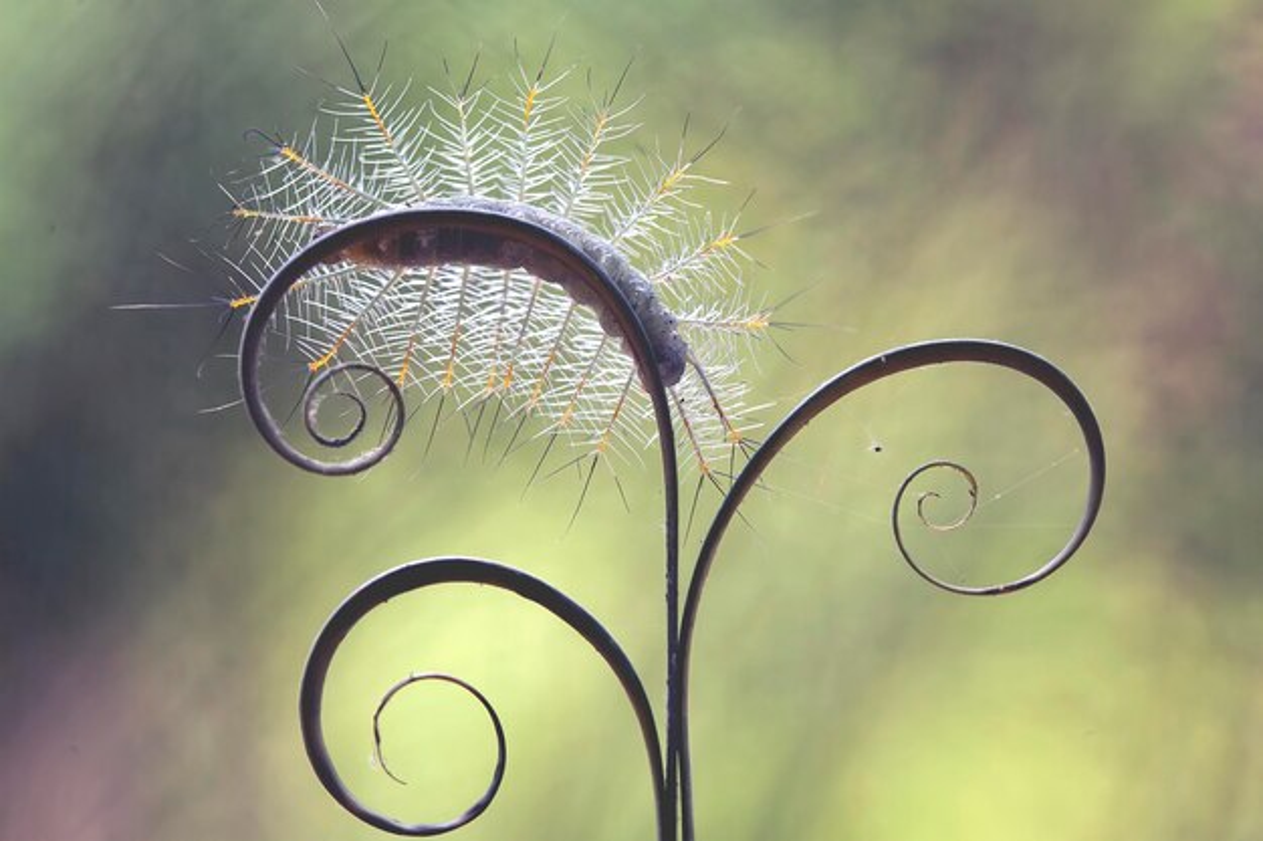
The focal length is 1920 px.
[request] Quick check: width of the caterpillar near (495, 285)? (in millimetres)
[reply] About 27 millimetres
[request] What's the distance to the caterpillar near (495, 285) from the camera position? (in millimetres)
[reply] About 126 millimetres
